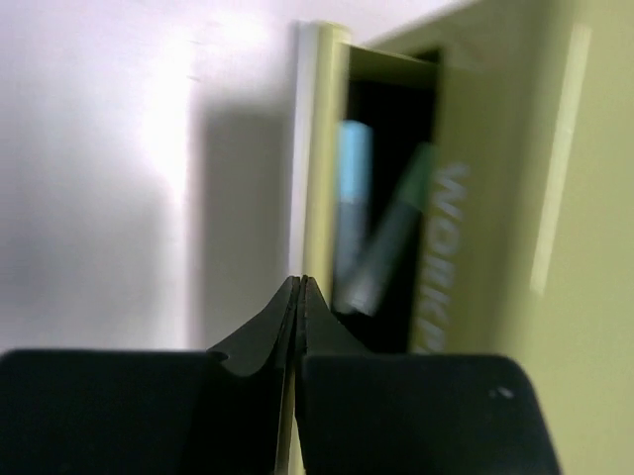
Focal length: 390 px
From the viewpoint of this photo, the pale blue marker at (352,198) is 0.230 m away.
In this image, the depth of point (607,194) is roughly 0.157 m.
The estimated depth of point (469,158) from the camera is 0.174 m.
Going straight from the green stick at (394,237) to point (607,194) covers 0.110 m.
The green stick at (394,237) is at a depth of 0.239 m.
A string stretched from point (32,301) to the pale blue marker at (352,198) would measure 0.224 m.
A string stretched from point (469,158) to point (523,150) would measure 0.027 m.
